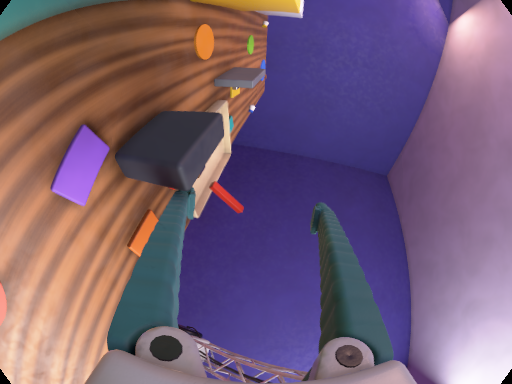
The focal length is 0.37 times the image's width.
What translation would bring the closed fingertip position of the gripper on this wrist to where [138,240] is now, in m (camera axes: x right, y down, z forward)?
(-0.217, 0.065, -0.005)

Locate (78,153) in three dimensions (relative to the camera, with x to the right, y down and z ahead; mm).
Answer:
(-214, -46, 150)

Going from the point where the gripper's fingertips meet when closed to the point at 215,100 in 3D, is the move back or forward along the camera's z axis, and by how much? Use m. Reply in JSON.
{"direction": "forward", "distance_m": 0.230}

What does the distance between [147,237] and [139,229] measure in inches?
1.28

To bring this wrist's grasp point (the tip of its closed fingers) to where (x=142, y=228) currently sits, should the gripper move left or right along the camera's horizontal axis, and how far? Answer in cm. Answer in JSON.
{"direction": "left", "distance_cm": 21.2}

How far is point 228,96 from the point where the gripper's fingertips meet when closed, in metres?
0.51

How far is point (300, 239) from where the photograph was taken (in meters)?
1.86

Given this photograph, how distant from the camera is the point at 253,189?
229.6 centimetres

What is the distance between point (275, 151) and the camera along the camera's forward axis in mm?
2808

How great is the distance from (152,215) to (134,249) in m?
0.08

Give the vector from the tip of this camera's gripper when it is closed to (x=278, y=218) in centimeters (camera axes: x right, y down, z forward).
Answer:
(25.0, 26.4, 172.9)

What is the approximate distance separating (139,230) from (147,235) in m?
0.03

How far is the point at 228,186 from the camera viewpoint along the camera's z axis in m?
2.32

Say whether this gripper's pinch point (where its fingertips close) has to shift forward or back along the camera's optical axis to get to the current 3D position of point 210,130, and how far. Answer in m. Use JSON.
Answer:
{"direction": "back", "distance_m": 0.047}

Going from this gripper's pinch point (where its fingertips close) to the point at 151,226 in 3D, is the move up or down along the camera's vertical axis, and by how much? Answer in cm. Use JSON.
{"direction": "down", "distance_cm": 4.3}

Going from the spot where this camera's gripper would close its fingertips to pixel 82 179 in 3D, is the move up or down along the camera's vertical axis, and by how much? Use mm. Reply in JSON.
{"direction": "up", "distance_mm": 42}

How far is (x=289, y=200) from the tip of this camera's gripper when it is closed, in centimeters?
193.9

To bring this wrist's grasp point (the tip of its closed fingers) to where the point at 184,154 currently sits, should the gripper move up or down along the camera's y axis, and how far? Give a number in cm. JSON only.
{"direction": "up", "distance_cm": 7.1}

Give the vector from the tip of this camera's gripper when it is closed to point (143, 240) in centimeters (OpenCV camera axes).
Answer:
(-21.6, 6.8, 1.0)

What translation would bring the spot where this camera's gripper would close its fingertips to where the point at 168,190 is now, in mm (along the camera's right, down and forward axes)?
(-197, -30, 97)
